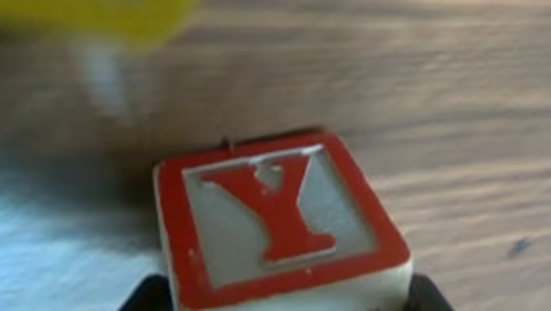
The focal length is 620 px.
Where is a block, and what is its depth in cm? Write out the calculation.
Position in the image: (285, 245)
Opposite edges: (176, 302), (410, 264)
Size in pixels = √((410 - 176)² + (302 - 264)²) = 237 px
Real size ≈ 3.1 cm
Distance = focal length × real size / size in pixels = 620 × 3.1 / 237 = 8.1 cm
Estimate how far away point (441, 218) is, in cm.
13.0
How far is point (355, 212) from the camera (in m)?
0.09
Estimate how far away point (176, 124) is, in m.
0.09
